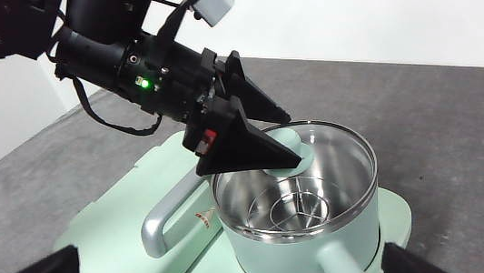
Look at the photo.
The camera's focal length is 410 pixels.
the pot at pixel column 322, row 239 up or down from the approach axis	down
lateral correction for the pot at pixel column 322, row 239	right
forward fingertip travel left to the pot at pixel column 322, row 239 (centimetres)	18.6
